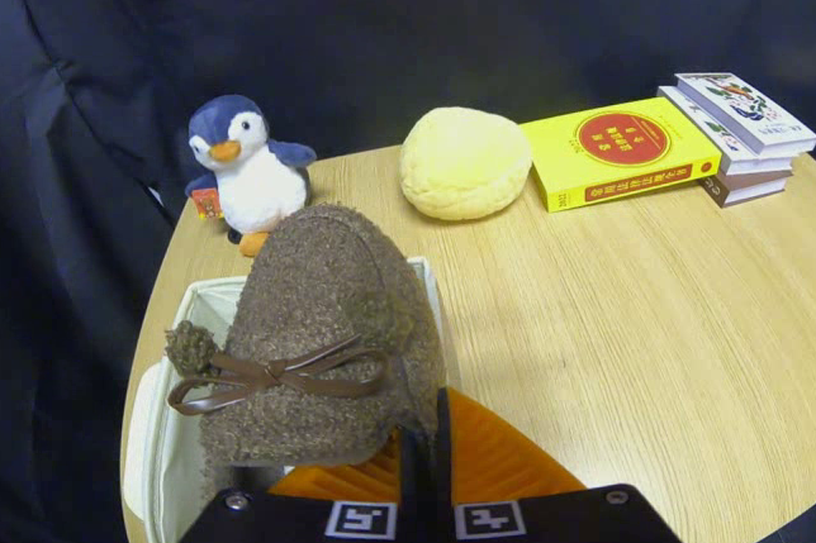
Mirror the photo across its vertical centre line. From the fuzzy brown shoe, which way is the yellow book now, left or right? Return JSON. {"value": "left"}
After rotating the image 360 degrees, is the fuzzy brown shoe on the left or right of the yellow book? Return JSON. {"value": "left"}
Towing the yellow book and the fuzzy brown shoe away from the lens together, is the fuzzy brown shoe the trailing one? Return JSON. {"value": "yes"}
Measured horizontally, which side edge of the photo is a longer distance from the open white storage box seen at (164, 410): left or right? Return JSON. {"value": "right"}
